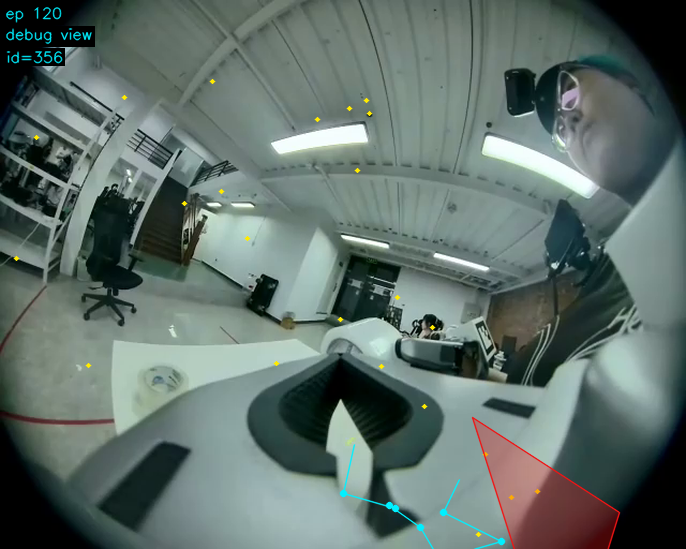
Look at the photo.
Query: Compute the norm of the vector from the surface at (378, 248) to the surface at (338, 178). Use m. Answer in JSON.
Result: {"value_m": 2.02}
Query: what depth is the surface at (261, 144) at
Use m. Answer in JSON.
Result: {"value_m": 1.85}
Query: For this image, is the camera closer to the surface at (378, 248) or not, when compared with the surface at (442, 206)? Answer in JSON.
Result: {"value": false}
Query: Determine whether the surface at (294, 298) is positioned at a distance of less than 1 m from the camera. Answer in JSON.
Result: {"value": false}
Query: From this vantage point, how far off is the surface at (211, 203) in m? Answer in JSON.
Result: {"value_m": 3.85}
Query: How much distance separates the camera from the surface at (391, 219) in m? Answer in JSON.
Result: {"value_m": 2.82}
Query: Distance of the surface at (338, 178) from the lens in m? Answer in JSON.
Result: {"value_m": 2.24}
